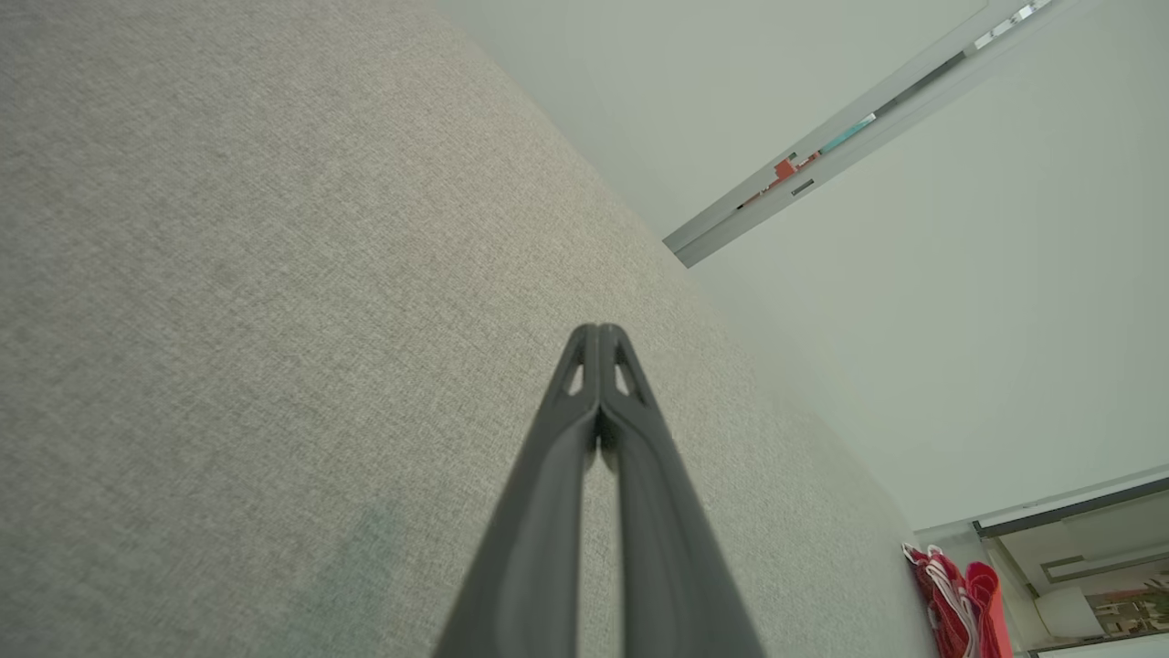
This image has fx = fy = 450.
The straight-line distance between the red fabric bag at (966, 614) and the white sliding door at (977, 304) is fifty-two centimetres.
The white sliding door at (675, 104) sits sixty-six centimetres from the camera.
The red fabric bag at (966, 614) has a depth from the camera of forty-four centimetres.
